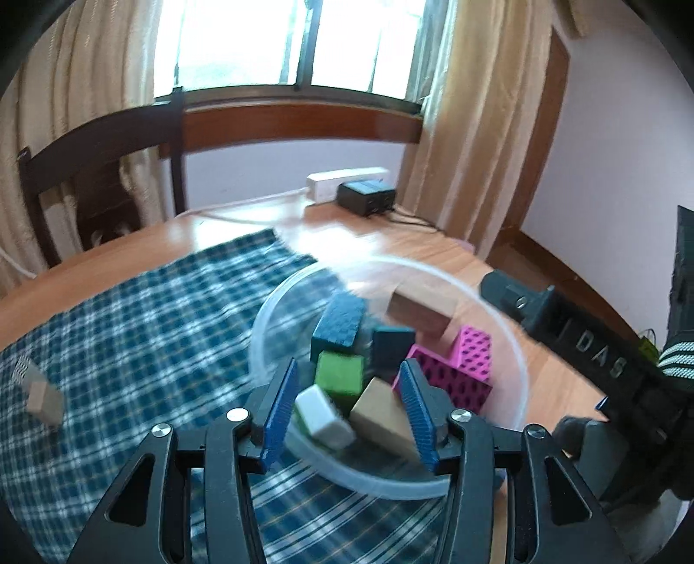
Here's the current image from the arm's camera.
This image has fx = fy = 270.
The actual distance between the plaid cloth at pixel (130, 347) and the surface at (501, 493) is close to 33.5cm.
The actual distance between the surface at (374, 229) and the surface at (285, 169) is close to 48.9cm.
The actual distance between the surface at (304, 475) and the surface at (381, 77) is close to 114.6cm.
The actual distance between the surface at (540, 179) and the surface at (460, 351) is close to 257.5cm.
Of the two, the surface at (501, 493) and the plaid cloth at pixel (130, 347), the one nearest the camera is the surface at (501, 493).
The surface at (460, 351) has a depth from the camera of 19.8cm.
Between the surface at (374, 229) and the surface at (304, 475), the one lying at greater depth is the surface at (374, 229).
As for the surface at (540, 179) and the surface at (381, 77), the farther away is the surface at (540, 179).
